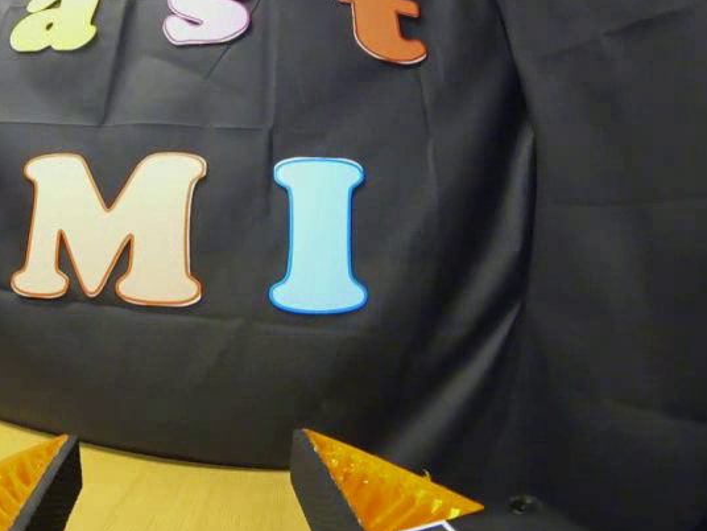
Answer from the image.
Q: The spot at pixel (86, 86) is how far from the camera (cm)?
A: 66.0
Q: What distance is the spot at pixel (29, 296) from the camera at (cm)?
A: 59.5
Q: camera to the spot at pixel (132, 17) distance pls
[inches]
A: 27.6
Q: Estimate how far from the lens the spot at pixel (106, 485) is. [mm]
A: 506
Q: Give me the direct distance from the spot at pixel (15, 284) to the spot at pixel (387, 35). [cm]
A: 101.0
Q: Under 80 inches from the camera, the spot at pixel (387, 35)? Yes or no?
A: yes
